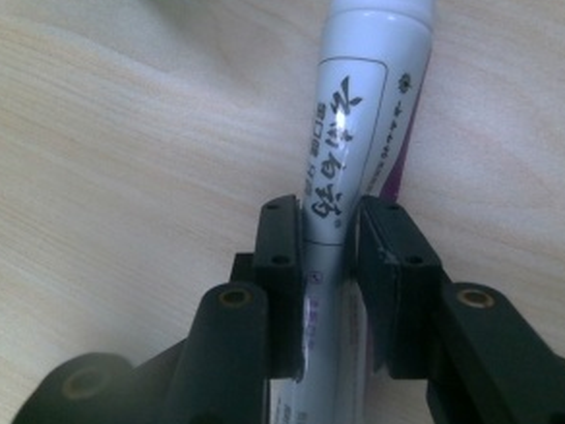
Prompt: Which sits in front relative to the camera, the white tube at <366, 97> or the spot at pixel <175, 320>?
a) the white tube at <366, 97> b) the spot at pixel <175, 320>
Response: a) the white tube at <366, 97>

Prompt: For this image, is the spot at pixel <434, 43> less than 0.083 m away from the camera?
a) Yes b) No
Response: b) No

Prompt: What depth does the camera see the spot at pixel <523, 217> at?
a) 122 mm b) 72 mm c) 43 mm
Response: a) 122 mm

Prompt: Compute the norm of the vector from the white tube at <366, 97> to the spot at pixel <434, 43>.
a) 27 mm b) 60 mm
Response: b) 60 mm

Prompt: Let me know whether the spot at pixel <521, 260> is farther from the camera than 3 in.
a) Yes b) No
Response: a) Yes

